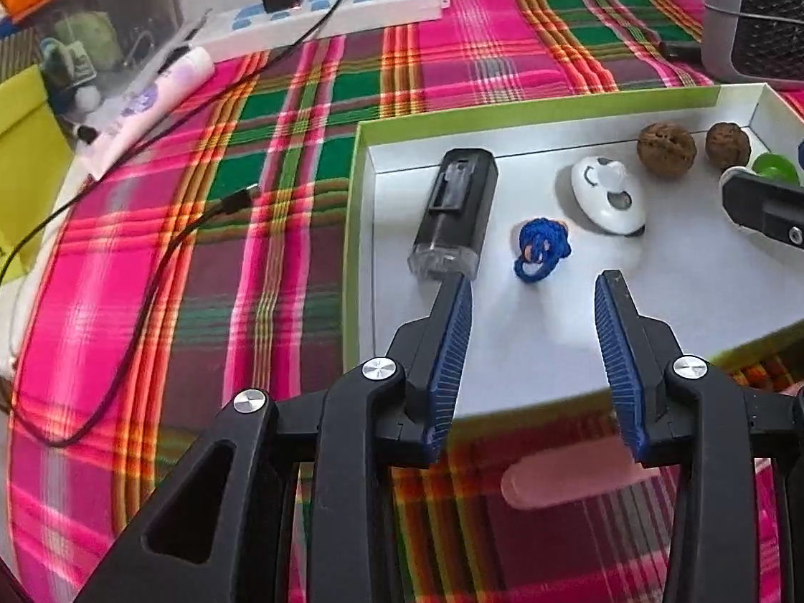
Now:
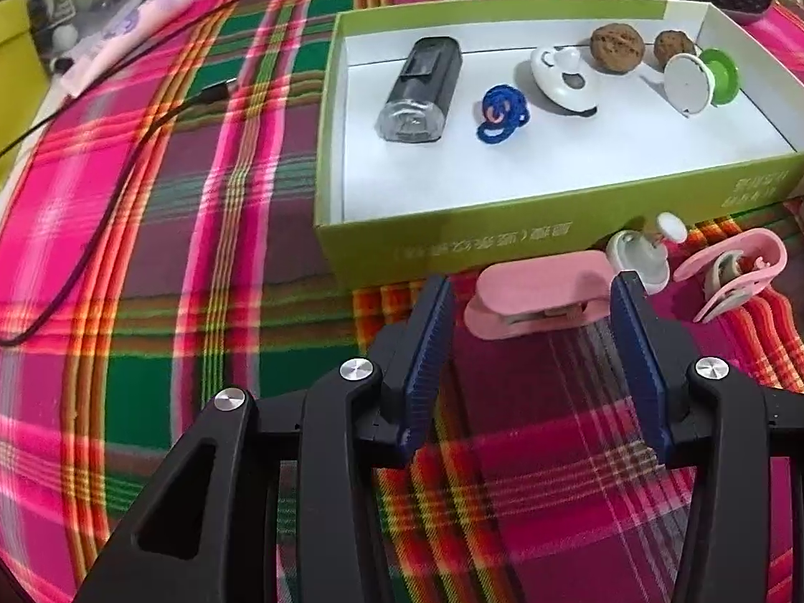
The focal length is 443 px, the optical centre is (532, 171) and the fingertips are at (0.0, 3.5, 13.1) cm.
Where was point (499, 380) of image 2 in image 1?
[533, 545]
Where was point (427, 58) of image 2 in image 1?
[457, 183]
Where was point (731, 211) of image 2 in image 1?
[779, 351]
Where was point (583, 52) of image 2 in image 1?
[629, 154]
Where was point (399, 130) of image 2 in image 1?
[431, 268]
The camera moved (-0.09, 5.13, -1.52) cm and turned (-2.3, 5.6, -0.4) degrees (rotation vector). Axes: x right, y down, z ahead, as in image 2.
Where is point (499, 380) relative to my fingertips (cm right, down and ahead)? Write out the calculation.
Match in image 1: (533, 545)
Lens distortion: too large to triangulate
Depth by eye: about 12.6 cm
Right of the camera: about -1.0 cm
Down from the camera: about 6.4 cm
From the fingertips = (right, down, depth) - fingertips = (-1.0, 6.4, 12.6) - (0.0, 3.5, 13.1) = (-1.0, 2.9, -0.5) cm
Would the fingertips close on that exact spot? no
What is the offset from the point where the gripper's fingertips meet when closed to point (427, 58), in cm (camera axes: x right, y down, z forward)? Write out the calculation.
Match in image 1: (457, 183)
Lens distortion: small
With the camera's turn undone = (457, 183) rotated by (2.3, -5.6, 0.4) degrees = (412, 165)
Shift in y = 165 - 58 = 107 px
Pixels from centre = 165 - 171 = -6 px
Depth = (focal length * move down - pixels from centre * move ahead) / shift = (443 * 5.13 - (-6) * (-1.52)) / 107 = (2272.59 - 9.12) / 107 = 2263.47 / 107 = 21.2 cm
Right of the camera: about -5.2 cm
Down from the camera: about -5.6 cm
From the fingertips = (right, down, depth) - fingertips = (-5.2, -5.6, 21.2) - (0.0, 3.5, 13.1) = (-5.2, -9.1, 8.1) cm
Would the fingertips close on that exact spot? no
